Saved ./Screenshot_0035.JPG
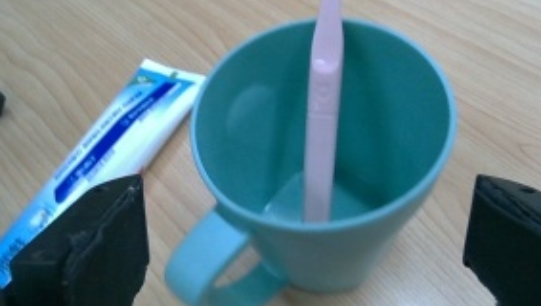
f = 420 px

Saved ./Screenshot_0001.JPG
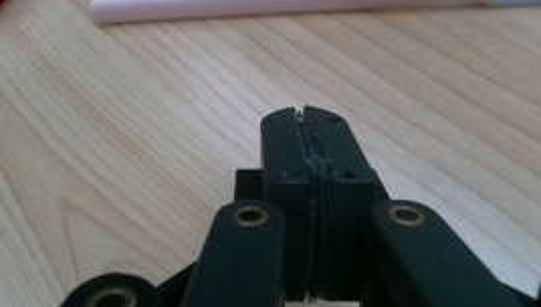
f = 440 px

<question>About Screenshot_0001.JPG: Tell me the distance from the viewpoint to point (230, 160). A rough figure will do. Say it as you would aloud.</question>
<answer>fifteen centimetres</answer>
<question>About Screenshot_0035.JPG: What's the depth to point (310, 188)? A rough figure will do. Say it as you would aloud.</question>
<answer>seventeen centimetres</answer>
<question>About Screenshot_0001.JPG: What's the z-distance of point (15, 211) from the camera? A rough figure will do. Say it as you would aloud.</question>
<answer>sixteen centimetres</answer>
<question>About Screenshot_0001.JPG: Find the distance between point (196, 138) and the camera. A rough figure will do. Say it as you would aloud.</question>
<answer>sixteen centimetres</answer>
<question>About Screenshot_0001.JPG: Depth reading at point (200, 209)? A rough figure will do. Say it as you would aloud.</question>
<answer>fifteen centimetres</answer>
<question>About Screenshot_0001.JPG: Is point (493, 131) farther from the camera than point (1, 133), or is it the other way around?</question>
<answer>point (1, 133)</answer>
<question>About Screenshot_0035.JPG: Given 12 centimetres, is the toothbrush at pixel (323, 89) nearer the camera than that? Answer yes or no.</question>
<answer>no</answer>
